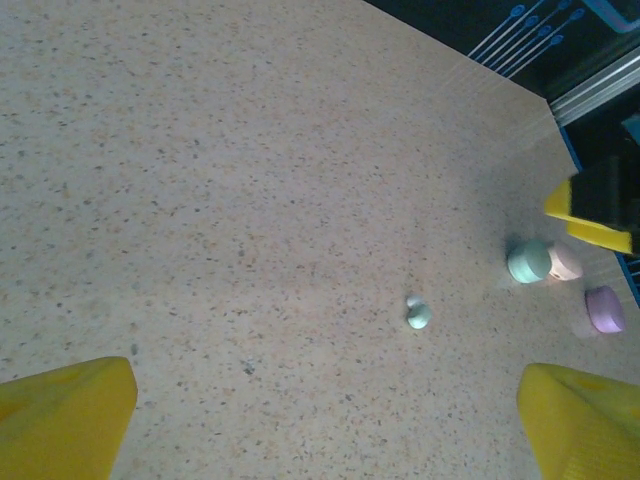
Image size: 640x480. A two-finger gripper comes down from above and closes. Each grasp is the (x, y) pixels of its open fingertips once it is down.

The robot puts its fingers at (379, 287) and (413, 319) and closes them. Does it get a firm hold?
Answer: No

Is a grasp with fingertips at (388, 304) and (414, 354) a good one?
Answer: No

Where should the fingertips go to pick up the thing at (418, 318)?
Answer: [[401, 299], [430, 328]]

